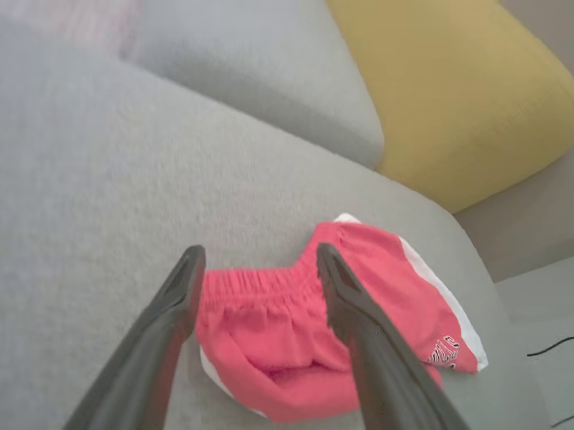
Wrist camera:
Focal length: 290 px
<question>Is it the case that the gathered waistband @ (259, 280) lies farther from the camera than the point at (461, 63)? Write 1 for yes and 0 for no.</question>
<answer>0</answer>
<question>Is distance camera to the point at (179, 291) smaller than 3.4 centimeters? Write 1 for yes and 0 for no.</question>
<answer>0</answer>
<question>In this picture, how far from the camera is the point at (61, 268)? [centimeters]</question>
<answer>Close to 14.9 centimeters.</answer>
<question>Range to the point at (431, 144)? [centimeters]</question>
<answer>Maybe 72.6 centimeters.</answer>
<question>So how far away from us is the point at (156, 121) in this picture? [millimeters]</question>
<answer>It's about 256 millimeters away.</answer>
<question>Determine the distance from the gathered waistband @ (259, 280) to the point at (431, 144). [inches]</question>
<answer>Around 27.6 inches.</answer>
